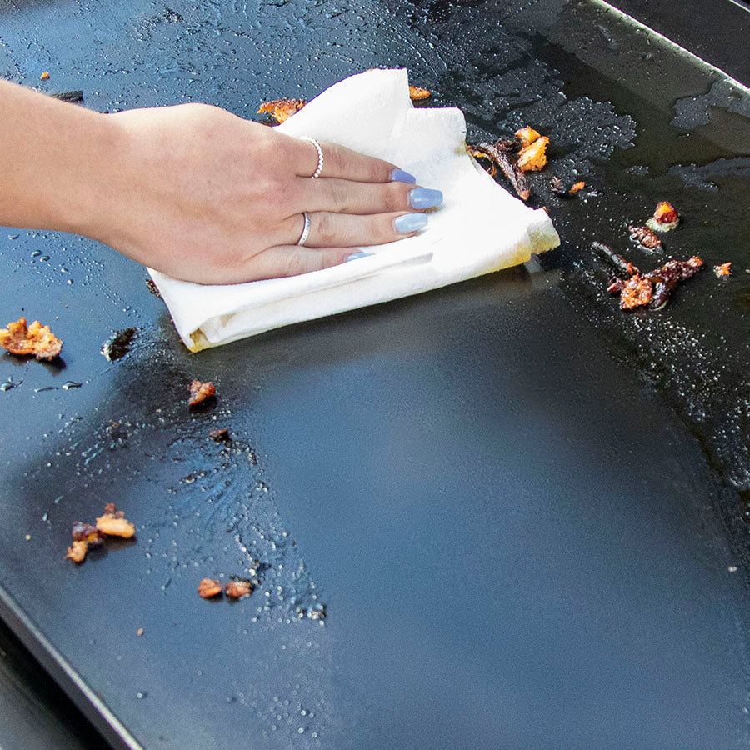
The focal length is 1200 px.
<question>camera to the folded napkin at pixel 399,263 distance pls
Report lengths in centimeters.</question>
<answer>63.3 centimeters.</answer>
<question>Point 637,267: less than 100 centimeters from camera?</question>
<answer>Yes.</answer>
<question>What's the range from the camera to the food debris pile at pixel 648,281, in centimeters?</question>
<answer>64.0 centimeters.</answer>
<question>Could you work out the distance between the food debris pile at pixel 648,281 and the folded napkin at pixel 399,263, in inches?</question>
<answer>5.2 inches.</answer>
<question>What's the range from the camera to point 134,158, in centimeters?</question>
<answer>60.6 centimeters.</answer>
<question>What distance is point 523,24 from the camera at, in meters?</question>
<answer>0.824 meters.</answer>
